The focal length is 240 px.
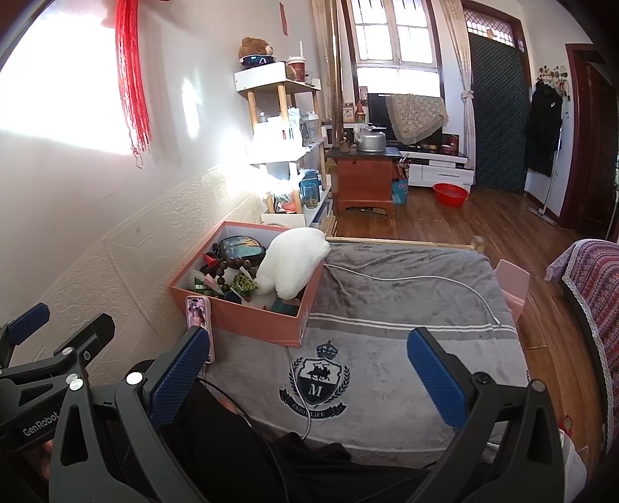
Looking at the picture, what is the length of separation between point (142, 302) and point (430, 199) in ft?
7.71

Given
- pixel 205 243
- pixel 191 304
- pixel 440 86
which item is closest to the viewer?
pixel 191 304

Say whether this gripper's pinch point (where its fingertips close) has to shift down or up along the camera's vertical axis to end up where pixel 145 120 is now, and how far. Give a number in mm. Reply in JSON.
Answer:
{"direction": "up", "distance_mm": 307}

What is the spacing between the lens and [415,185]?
2313 millimetres

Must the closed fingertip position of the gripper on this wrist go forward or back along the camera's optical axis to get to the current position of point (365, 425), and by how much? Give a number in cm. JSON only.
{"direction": "forward", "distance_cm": 22.1}

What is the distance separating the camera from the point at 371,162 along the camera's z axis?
1566 mm

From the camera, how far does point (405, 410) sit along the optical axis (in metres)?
0.36

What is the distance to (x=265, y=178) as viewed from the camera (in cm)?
95.7

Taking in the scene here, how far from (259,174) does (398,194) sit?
1374 millimetres

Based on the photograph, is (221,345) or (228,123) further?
(228,123)

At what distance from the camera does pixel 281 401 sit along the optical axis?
41.2cm

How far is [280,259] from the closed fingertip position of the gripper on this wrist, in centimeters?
37.5

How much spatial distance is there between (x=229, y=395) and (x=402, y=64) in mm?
2964

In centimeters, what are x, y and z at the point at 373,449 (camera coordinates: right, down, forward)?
(12.4, 35.0, 30.8)

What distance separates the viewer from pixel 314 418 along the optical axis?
0.38 metres

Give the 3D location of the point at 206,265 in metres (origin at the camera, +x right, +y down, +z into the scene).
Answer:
(-0.285, 0.029, 0.644)

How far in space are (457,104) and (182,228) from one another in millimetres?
2837

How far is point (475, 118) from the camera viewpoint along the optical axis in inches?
70.68

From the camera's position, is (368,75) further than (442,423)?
Yes

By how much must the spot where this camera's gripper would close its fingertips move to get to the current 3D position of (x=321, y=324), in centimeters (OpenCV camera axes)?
(4.0, 13.4, 43.9)

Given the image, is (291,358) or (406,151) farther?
(406,151)

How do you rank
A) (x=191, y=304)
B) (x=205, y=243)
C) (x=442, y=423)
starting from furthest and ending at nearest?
(x=205, y=243) > (x=191, y=304) > (x=442, y=423)

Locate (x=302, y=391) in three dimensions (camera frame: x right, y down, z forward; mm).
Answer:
(-6, 279, 428)

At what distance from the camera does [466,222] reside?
1628 mm

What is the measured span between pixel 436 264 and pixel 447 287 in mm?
104

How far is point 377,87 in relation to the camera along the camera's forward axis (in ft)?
6.67

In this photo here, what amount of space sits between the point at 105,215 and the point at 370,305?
2.147ft
